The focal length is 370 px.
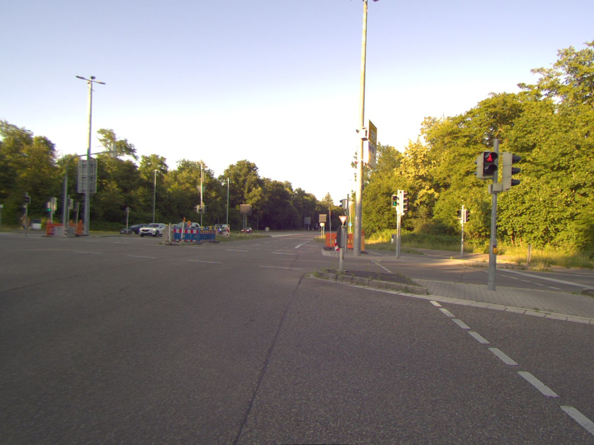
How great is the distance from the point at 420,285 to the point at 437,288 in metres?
0.60

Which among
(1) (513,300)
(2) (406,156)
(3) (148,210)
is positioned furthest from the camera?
(3) (148,210)

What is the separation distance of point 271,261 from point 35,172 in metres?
53.6

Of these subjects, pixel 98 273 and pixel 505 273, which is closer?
pixel 98 273

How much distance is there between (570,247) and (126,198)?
6427cm

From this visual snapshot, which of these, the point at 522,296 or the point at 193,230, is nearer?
the point at 522,296

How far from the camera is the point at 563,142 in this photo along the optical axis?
1008 inches

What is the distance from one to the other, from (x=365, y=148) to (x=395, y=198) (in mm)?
2967

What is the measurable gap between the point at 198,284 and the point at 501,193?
2704cm

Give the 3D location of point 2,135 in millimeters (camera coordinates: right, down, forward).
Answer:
(-54583, -15503, 71581)

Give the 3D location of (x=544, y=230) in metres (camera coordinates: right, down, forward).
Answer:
(18.57, 0.55, 26.35)

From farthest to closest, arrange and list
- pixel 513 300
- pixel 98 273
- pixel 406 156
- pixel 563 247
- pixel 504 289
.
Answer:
pixel 406 156 → pixel 563 247 → pixel 98 273 → pixel 504 289 → pixel 513 300

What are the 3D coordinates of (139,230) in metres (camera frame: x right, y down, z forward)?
(-16.85, 0.87, 40.45)

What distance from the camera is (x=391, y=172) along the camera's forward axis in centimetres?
4974

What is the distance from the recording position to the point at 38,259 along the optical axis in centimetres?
1167

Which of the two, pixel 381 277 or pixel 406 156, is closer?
pixel 381 277

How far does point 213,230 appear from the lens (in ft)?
112

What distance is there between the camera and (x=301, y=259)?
14.4 m

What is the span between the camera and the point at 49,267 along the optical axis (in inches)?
392

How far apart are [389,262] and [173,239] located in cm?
1515

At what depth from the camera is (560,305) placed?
6.47 metres

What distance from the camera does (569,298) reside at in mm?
7224

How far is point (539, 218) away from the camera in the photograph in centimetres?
2600
